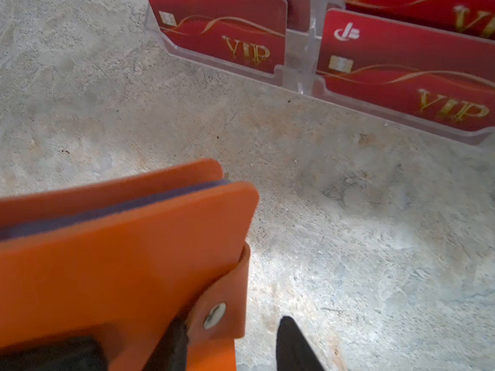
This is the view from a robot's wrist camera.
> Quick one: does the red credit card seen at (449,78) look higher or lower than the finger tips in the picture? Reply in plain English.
In the picture, the red credit card seen at (449,78) appears higher than the finger tips.
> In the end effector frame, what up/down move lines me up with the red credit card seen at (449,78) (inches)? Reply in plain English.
Jog 2.5 inches up.
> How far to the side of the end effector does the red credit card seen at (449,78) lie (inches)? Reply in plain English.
Maybe 3.8 inches to the right.
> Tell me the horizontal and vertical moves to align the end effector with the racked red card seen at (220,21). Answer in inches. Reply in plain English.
I'd say 0.1 inches to the left and 3.3 inches up.
